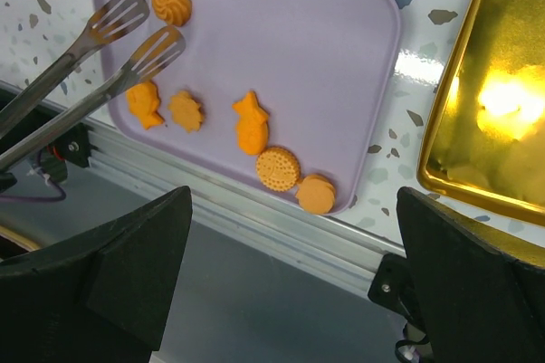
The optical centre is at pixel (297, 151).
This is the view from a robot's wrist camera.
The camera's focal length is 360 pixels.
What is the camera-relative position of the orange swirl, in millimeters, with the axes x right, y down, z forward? (-113, -135, 322)
